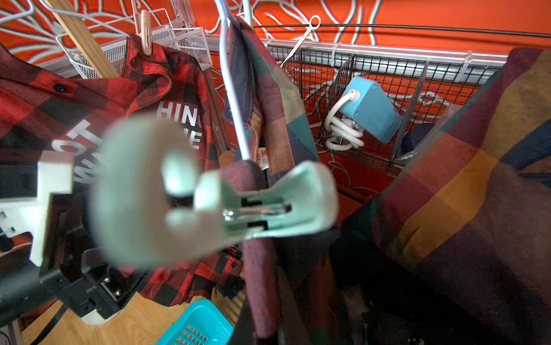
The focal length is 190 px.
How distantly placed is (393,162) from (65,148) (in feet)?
1.558

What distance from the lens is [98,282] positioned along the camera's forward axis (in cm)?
17.2

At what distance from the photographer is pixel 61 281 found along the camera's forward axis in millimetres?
168

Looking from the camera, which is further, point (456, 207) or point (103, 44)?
point (103, 44)

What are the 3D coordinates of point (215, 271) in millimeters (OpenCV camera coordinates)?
(-131, 234, 469)

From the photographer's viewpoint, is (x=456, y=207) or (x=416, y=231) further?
(x=416, y=231)

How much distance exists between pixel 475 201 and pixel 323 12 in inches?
14.41

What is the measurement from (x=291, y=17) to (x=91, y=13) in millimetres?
433

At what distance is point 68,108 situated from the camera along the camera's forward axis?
10.09 inches

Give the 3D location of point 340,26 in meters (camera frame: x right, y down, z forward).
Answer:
(0.120, -0.224, 0.326)

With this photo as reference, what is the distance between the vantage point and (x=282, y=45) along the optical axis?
420mm

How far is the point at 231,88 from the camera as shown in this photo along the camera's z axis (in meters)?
0.108

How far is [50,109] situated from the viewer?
0.246 m

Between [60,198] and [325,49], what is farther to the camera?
[325,49]

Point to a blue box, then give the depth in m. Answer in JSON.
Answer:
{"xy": [369, 110], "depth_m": 0.270}

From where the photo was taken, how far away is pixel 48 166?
16.2cm

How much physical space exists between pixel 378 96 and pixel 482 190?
6.06 inches

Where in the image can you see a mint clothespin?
[268, 203]

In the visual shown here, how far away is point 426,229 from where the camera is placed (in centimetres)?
18.9
